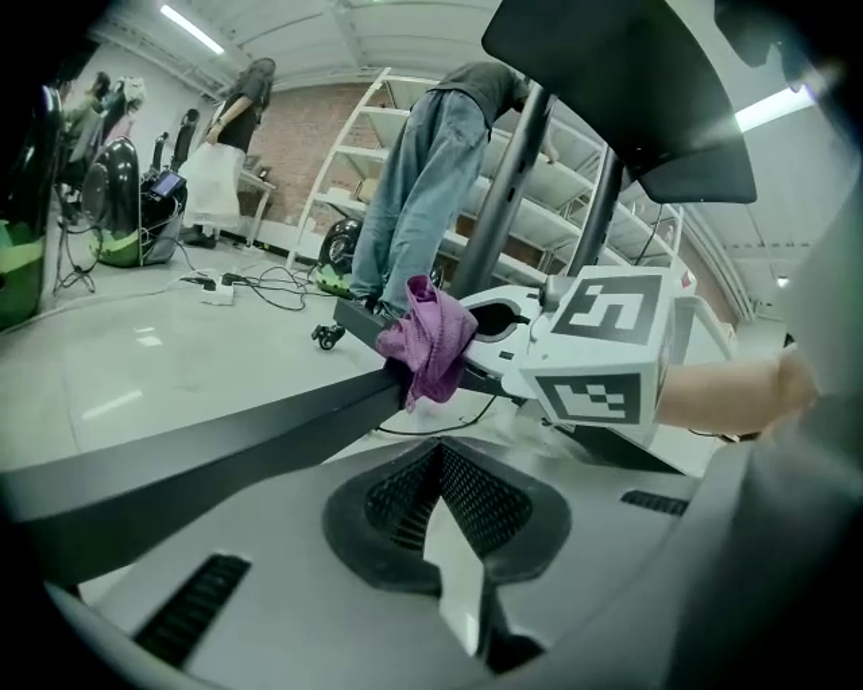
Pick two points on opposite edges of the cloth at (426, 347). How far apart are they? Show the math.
Real span ≈ 7.5 cm
Opposite edges: (390, 327), (462, 367)
Span in the image = √((462 - 390)² + (367 - 327)²) = 82 px
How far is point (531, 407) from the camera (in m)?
0.140
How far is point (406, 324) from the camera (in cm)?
17.5
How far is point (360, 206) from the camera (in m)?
1.223
